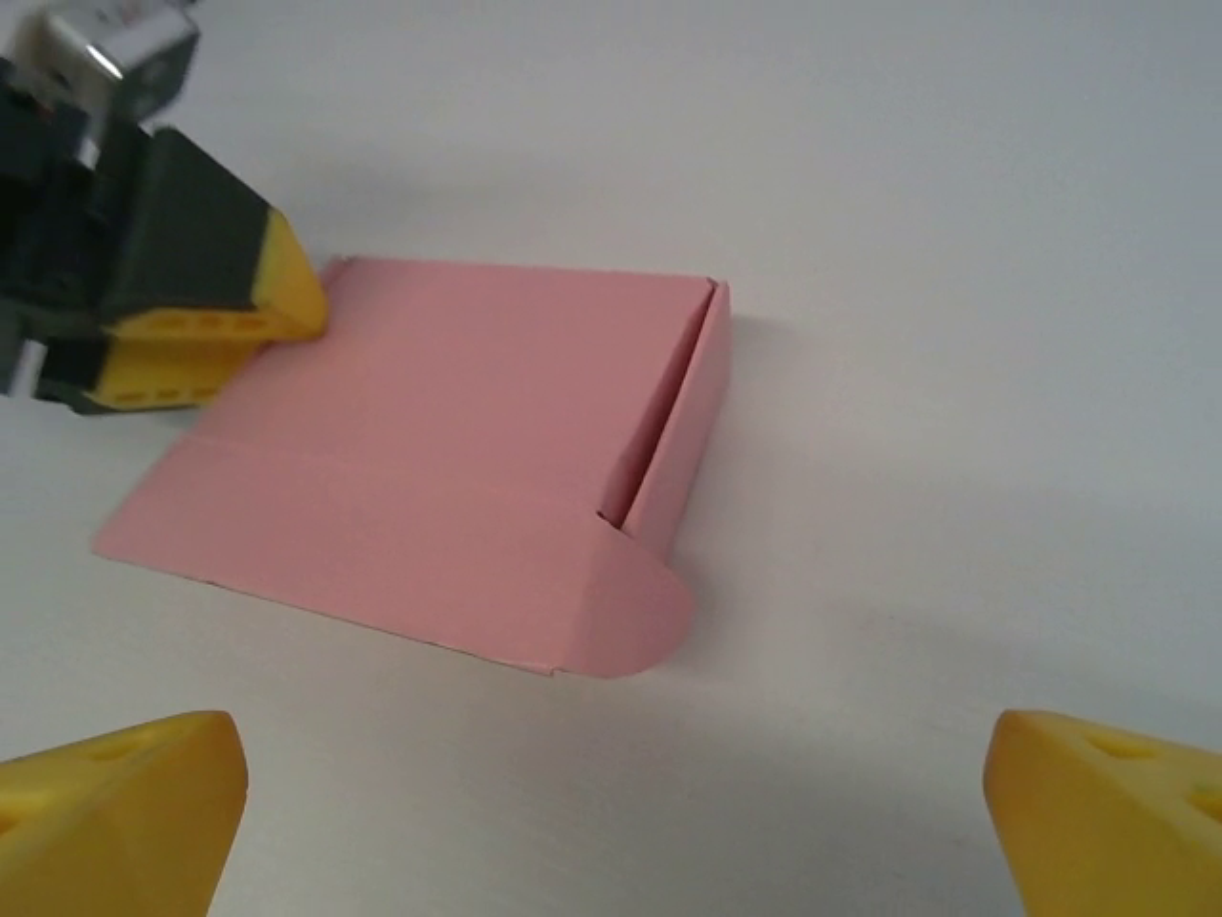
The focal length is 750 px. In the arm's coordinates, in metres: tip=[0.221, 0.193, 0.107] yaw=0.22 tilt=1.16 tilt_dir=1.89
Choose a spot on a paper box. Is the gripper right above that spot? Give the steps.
Paper box: pixel (422, 461)
Going straight down, the gripper lands at: (715, 884)
Offset right in the image ≈ -0.066 m
Offset up in the image ≈ 0.096 m
Image right, in the arm's axes = (cos(yaw), sin(yaw)) = (cos(0.22), sin(0.22)) = (0.976, 0.218)
Image up, in the arm's axes = (-sin(yaw), cos(yaw)) = (-0.218, 0.976)
Move = offset right × image right + offset up × image up = -0.066 × (0.976, 0.218) + 0.096 × (-0.218, 0.976) = (-0.085, 0.079) m
New position = tip + move = (0.221, 0.193) + (-0.085, 0.079) = (0.136, 0.272) m
Distance to move = √((-0.085)² + 0.079²) = 0.116 m
Lined up (within 0.02 m)? 0.116 ≥ 0.02, so no
